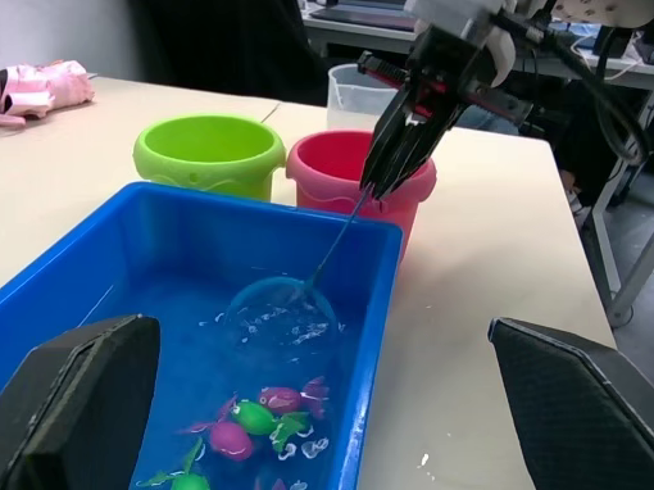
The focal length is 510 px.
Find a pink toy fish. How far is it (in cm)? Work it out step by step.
Location: (282, 400)
Endpoints: (262, 391), (326, 399)
Span in pixels = √((326 − 262)² + (399 − 391)²) = 64 px
True span ≈ 3.7 cm
Distance from the camera = focal length × true span / span in pixels = 510 × 3.7 / 64 = 29.5 cm
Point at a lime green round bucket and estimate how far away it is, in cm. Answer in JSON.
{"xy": [198, 164], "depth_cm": 36.0}
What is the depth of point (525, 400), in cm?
8.9
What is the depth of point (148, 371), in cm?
9.3
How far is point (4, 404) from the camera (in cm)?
6.2
